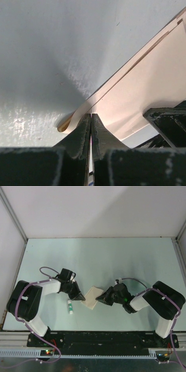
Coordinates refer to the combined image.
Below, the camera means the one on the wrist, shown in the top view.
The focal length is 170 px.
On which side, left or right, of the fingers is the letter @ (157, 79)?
Right.
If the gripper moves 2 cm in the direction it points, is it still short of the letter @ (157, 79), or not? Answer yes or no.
Yes.
